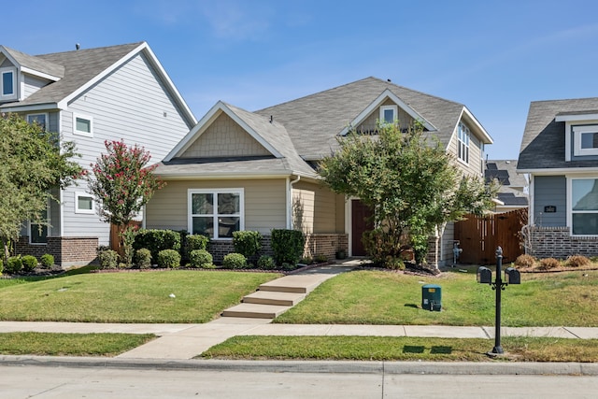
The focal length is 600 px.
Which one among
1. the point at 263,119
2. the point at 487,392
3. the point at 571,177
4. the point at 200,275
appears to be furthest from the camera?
the point at 263,119

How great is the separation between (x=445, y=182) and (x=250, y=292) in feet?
22.2

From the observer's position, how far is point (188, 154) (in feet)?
72.0

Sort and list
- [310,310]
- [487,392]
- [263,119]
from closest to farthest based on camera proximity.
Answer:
1. [487,392]
2. [310,310]
3. [263,119]

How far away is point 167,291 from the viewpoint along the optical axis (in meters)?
14.6

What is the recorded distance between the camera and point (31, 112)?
76.7 ft

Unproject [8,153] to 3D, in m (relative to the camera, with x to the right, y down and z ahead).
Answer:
(-9.31, -1.47, 19.41)

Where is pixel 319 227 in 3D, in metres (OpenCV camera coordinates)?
(0.72, 1.00, 21.64)

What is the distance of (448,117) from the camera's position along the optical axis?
2264 centimetres

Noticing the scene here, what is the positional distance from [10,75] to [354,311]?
19174 mm

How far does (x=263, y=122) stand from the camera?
23344mm

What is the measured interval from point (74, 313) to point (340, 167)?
8496 millimetres

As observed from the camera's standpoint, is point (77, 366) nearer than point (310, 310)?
Yes

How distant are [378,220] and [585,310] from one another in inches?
284

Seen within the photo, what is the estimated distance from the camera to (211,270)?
18.3 meters

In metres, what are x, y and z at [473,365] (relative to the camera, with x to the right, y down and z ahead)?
(2.41, 2.30, 8.38)

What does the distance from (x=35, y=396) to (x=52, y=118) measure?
1740 centimetres

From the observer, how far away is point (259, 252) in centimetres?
1939

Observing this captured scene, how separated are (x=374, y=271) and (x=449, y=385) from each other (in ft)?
29.6

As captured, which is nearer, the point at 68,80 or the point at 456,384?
the point at 456,384

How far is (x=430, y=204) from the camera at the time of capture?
1770cm

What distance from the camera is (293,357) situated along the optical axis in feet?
29.5

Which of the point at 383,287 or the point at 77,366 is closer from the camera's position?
the point at 77,366
